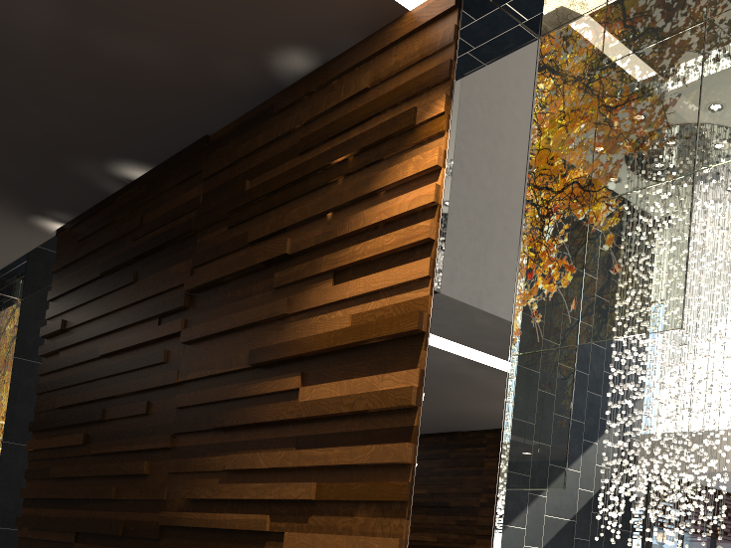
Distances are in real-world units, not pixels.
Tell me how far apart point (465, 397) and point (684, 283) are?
1.25 metres

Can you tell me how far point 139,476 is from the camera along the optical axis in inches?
126

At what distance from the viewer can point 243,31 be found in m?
2.80

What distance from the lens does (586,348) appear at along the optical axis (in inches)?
383

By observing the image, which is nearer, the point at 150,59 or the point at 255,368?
the point at 255,368

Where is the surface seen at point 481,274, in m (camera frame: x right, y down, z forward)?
(0.31, 0.00, 2.32)

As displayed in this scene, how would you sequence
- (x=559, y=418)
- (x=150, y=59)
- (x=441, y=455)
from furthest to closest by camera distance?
(x=559, y=418) > (x=150, y=59) > (x=441, y=455)

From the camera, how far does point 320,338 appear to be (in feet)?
8.06

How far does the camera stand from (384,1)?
2589mm

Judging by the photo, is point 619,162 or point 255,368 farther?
point 619,162

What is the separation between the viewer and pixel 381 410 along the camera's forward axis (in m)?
2.20

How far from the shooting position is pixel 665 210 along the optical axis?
3238mm

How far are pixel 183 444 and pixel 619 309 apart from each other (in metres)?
1.67

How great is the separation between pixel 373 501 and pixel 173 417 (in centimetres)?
121

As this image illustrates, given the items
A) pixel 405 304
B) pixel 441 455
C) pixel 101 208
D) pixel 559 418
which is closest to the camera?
pixel 441 455

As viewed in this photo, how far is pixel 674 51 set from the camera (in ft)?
11.3

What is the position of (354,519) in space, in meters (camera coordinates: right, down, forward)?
(-0.03, 0.62, 2.14)

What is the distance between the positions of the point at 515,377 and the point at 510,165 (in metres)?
1.30

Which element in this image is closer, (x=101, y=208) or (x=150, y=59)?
(x=150, y=59)

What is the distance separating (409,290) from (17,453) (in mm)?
4285

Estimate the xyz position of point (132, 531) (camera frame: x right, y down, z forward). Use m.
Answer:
(-0.87, 0.94, 3.11)

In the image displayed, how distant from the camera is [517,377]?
354 cm

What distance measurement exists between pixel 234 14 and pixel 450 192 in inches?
34.9
